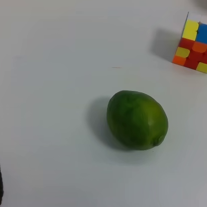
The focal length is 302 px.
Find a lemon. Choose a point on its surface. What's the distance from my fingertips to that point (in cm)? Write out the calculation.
Where the fingertips would meet: at (118, 174), depth ~ 12.0 cm
Lemon: at (137, 120), depth ~ 28.0 cm
Forward = object depth - fingertip depth = 28.0 - 12.0 = 16.0 cm
Right of the fingertips ~ 2.5 cm
Down from the fingertips ~ -0.9 cm
Distance = sqrt(forward**2 + right**2 + down**2) = sqrt(16.0**2 + 2.5**2 + (-0.9)**2) = 16.2 cm
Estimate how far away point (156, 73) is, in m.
0.381
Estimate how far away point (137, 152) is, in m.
0.316
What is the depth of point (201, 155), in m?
0.314
